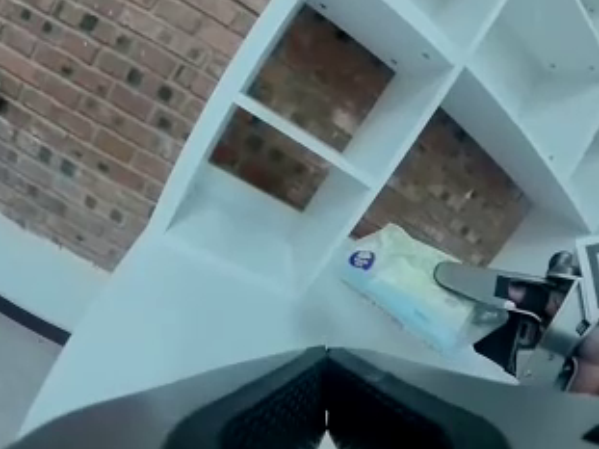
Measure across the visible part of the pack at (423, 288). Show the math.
Actual size ≈ 15.3 cm
Opposite edges: (358, 239), (482, 333)
Size in the image = √((482 − 358)² + (333 − 239)²) = 156 px
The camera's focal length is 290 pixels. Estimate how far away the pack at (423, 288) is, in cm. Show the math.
Distance = focal length × actual size ÷ size in the image = 290 × 15.3 ÷ 156 = 28.4 cm
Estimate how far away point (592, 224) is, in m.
0.702
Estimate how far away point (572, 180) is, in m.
0.793
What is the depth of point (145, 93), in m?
0.605
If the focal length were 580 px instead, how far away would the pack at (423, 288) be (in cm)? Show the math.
Distance = focal length × actual size ÷ size in the image = 580 × 15.3 ÷ 156 = 56.9 cm
